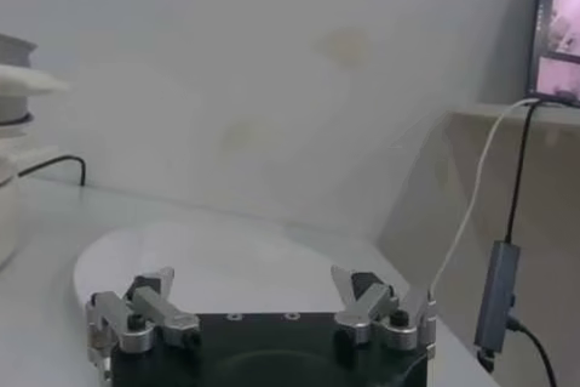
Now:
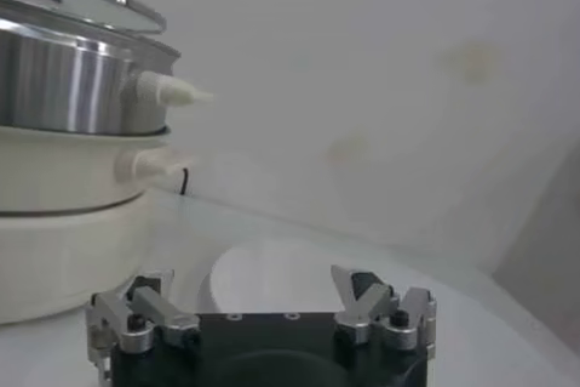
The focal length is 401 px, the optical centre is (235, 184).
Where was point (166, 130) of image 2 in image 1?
[27, 120]
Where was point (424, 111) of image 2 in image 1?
[307, 98]
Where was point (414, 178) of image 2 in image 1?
[302, 161]
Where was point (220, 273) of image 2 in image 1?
[95, 256]
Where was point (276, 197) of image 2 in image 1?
[176, 184]
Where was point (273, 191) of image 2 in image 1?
[172, 178]
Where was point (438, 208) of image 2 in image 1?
[325, 187]
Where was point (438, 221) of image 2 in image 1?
[325, 199]
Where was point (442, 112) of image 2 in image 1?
[323, 99]
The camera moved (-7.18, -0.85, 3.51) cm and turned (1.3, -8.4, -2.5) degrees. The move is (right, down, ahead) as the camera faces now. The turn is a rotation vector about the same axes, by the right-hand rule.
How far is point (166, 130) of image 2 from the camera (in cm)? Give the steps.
In image 1: (27, 120)
Lens distortion: small
Corrected for the turn = (27, 120) rotated by (-1.3, 8.4, 2.5) degrees = (100, 126)
Shift in x = 100 - 166 = -66 px
Pixels from centre = 100 - 235 = -135 px
Depth = (focal length × move right - pixels from centre × move ahead) / shift = (401 × (-7.18) - (-135) × 3.51) / (-66) = (-2879.18 - (-473.85)) / (-66) = -2405.33 / (-66) = 36.4 cm
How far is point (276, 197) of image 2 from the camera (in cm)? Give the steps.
In image 1: (176, 184)
Lens distortion: small
Corrected for the turn = (176, 184) rotated by (-1.3, 8.4, 2.5) degrees = (235, 192)
Shift in x = 235 - 276 = -41 px
Pixels from centre = 235 - 235 = 0 px
Depth = (focal length × move right - pixels from centre × move ahead) / shift = (401 × (-7.18) - 0 × 3.51) / (-41) = (-2879.18 - 0) / (-41) = -2879.18 / (-41) = 70.2 cm
